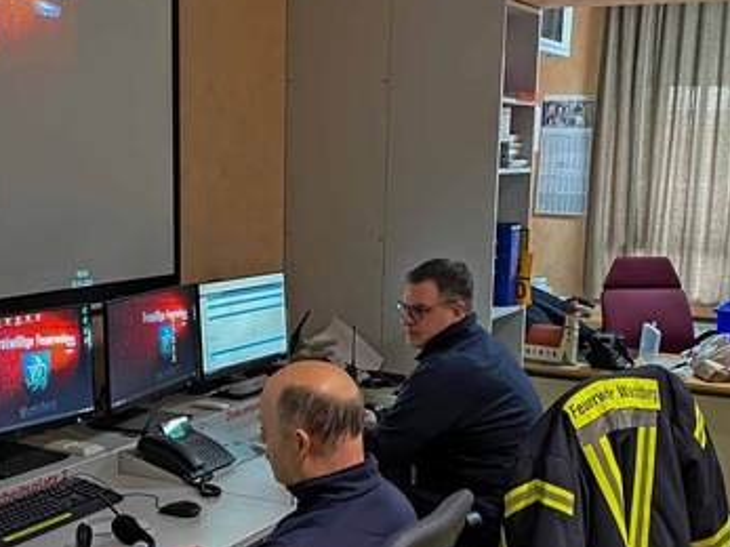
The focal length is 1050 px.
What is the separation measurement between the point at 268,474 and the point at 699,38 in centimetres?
389

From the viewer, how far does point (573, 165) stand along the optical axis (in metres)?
6.13

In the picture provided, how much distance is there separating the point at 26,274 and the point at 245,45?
146 centimetres

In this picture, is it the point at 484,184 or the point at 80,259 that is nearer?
the point at 80,259

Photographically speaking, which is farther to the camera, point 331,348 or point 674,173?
point 674,173

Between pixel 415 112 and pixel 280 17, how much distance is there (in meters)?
0.70

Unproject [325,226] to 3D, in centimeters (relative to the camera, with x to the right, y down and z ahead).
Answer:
(-17, -20, 445)

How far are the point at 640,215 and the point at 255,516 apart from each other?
392cm

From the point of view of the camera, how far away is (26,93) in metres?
3.08

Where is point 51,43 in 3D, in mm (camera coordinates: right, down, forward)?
(-931, -681, 3160)

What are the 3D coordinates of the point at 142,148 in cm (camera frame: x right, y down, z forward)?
(-75, -42, 357)

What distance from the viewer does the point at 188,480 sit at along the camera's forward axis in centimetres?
277

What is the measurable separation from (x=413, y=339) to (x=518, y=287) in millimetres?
1181

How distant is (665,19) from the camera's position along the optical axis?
5.76 metres

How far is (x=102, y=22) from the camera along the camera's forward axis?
336cm

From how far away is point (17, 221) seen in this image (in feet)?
10.1

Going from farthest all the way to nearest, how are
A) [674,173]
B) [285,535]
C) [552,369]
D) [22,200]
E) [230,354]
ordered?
[674,173]
[552,369]
[230,354]
[22,200]
[285,535]

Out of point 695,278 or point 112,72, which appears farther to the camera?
point 695,278

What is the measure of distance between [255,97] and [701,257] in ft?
9.34

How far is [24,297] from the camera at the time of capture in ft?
10.2

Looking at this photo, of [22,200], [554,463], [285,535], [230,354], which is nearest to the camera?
[285,535]

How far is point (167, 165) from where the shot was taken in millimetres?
3699

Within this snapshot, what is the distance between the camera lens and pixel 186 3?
3.77 metres
